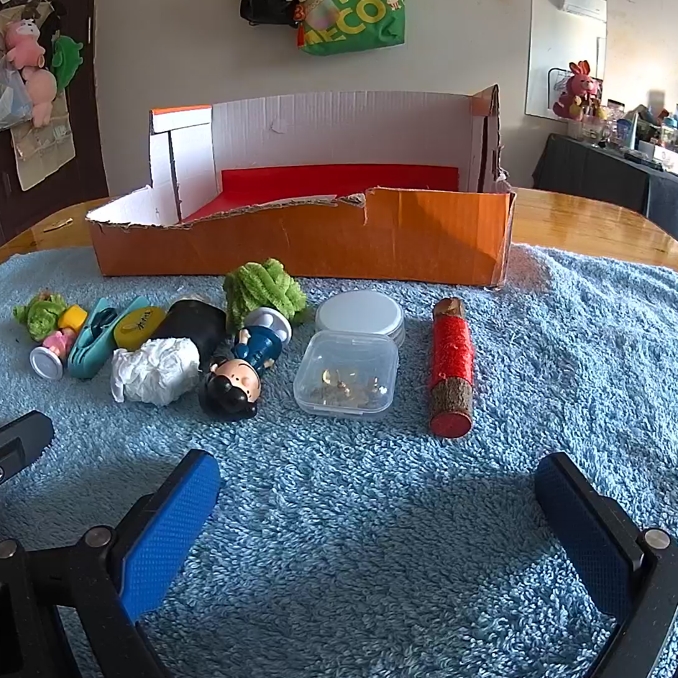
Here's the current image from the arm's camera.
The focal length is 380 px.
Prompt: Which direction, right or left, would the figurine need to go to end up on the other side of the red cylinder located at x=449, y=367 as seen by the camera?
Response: right

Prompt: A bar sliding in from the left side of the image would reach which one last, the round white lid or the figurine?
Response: the round white lid

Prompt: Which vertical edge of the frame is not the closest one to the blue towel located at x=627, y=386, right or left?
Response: left

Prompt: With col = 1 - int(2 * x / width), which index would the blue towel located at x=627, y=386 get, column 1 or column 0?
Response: column 0

